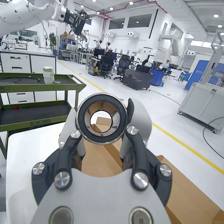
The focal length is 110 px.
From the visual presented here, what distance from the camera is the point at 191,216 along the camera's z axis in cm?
35.9

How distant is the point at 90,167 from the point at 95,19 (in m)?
8.940

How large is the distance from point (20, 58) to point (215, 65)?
3.671 meters

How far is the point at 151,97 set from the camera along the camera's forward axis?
3566mm

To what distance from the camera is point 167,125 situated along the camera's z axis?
2173 millimetres

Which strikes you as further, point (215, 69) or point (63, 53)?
point (63, 53)

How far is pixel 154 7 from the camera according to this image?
5.545m

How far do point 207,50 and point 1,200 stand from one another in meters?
10.006

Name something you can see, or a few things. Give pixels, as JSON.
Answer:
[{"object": "green cart", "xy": [31, 99]}]

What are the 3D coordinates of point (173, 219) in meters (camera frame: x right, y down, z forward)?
(0.203, 0.351, 0.328)

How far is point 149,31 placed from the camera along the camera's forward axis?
627.2 centimetres

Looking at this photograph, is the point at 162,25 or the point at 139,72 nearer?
the point at 139,72

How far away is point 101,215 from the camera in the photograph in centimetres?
4.7

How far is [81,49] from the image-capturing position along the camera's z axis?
5752 millimetres

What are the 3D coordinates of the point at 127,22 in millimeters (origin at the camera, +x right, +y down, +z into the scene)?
(1028, -6043, 6735)

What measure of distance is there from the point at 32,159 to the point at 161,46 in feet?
26.480

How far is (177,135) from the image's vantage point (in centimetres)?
191.1

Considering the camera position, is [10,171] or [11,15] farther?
[10,171]
